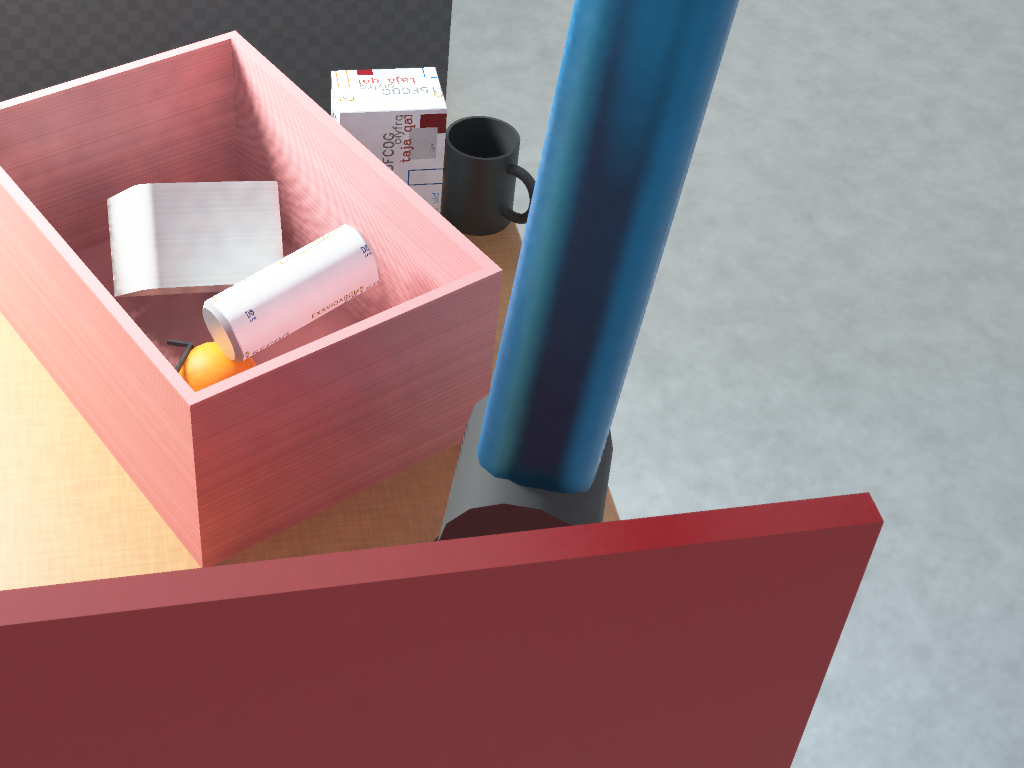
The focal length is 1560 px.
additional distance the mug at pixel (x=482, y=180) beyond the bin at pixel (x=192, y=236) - 0.19 m
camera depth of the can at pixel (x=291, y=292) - 1.18 m
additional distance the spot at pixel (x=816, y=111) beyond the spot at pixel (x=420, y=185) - 1.90 m
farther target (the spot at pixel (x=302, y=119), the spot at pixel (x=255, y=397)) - the spot at pixel (x=302, y=119)
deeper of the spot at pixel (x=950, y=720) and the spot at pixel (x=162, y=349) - the spot at pixel (x=950, y=720)
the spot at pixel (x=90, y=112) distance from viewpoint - 1.30 m
